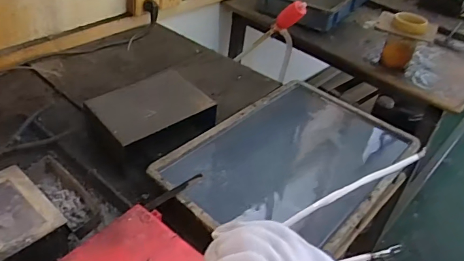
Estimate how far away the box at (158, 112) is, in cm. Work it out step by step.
Endpoints: (97, 141), (211, 98)
Real size: about 23.1 cm
Size in the image = sqrt((211 - 97)^2 + (141 - 98)^2) = 122 px
Focal length: about 420 px
Depth = focal length * real size / size in the image = 420 * 23.1 / 122 = 79.5 cm
